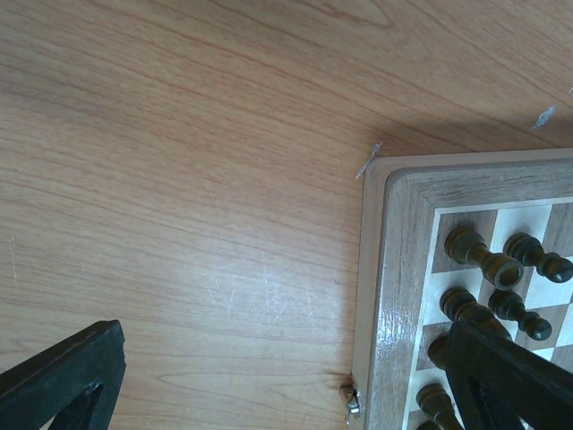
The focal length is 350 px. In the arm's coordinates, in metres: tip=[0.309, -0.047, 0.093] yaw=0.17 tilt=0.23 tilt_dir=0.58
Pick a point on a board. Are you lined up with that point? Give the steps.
Board: pixel (504, 194)
Going straight down, the gripper lands at: (250, 234)
Gap right in the picture ≈ 0.114 m
Gap up in the picture ≈ 0.020 m
Picture right, in the arm's axes = (cos(yaw), sin(yaw)) = (cos(0.17), sin(0.17)) = (0.986, 0.169)
Picture up, in the arm's axes = (-sin(yaw), cos(yaw)) = (-0.169, 0.986)
Move = gap right * picture right + gap up * picture up = 0.114 * (0.986, 0.169) + 0.020 * (-0.169, 0.986) = (0.109, 0.039) m
New position = tip + move = (0.309, -0.047) + (0.109, 0.039) = (0.418, -0.008) m
Distance to move = sqrt(0.109^2 + 0.039^2) = 0.116 m
Lined up (within 0.02 m)? 0.116 >= 0.02, so no
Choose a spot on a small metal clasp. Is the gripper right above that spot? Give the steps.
Small metal clasp: pixel (349, 390)
Going straight down, the gripper lands at: (250, 234)
Gap right in the picture ≈ 0.056 m
Gap up in the picture ≈ -0.106 m
Picture right, in the arm's axes = (cos(yaw), sin(yaw)) = (cos(0.17), sin(0.17)) = (0.986, 0.169)
Picture up, in the arm's axes = (-sin(yaw), cos(yaw)) = (-0.169, 0.986)
Move = gap right * picture right + gap up * picture up = 0.056 * (0.986, 0.169) + (-0.106) * (-0.169, 0.986) = (0.073, -0.095) m
New position = tip + move = (0.309, -0.047) + (0.073, -0.095) = (0.382, -0.142) m
Distance to move = sqrt(0.073^2 + (-0.095)^2) = 0.120 m
Lined up (within 0.02 m)? 0.120 >= 0.02, so no
